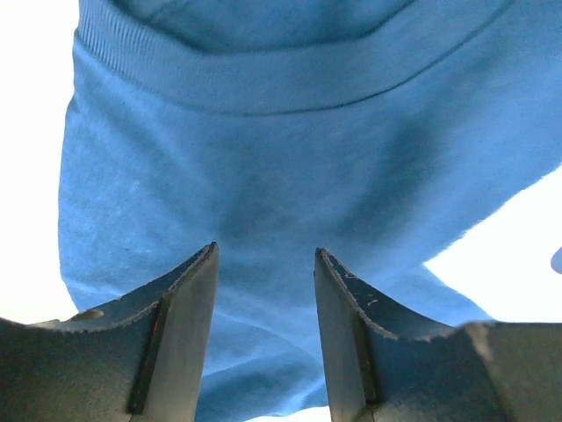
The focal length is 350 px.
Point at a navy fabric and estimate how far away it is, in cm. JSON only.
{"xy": [276, 132], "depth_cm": 13.3}
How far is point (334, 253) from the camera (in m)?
0.17
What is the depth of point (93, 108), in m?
0.12
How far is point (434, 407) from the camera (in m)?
0.04
